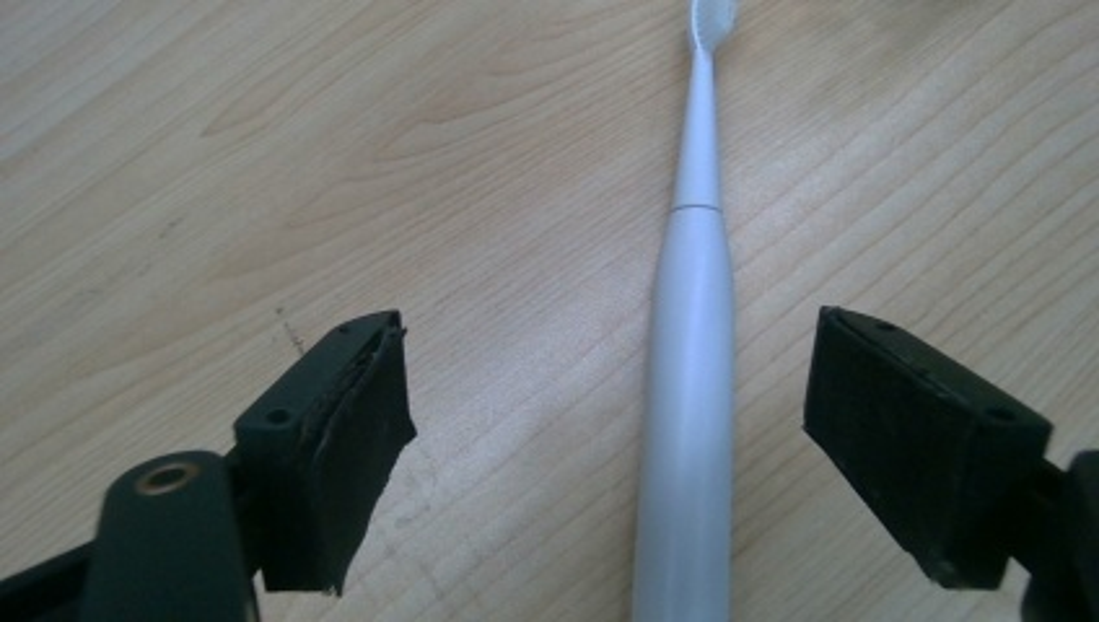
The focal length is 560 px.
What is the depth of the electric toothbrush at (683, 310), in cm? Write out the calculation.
Physical size ≈ 2.3 cm
Opposite edges: (654, 310), (732, 312)
Size in the image = sqrt((732 - 654)^2 + (312 - 310)^2) = 78 px
Distance = focal length * physical size / size in the image = 560 * 2.3 / 78 = 16.5 cm
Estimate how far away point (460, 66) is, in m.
0.210
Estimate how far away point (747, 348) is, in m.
0.176
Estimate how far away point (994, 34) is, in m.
0.187
